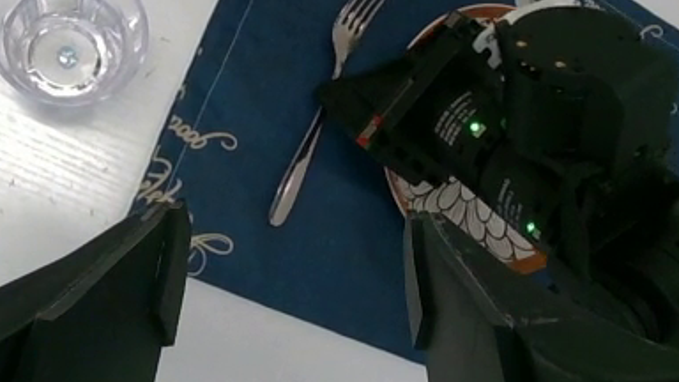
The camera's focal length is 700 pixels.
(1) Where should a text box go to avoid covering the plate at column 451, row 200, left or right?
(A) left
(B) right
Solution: A
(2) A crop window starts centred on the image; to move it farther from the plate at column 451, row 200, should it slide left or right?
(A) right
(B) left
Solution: B
